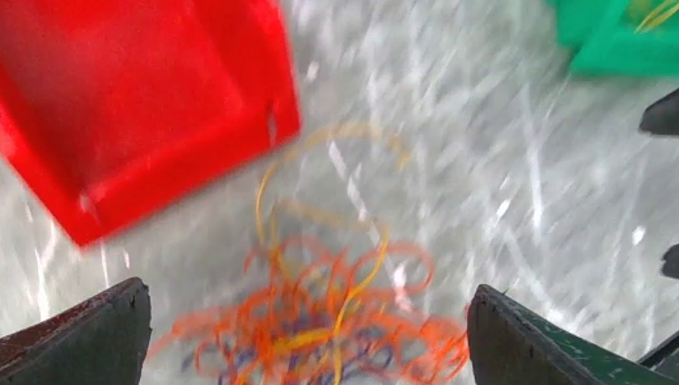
[request] Does the surface at (585,301) or the surface at (33,67) sit farther from the camera?
[reply] Probably the surface at (585,301).
[request] What is the distance between the surface at (514,291) and the surface at (606,180), measured point to point?
[reply] Straight line: 10.3 centimetres.
[request] Quick one: depth of the surface at (130,127)?
[reply] The camera is 28.7 centimetres from the surface at (130,127).
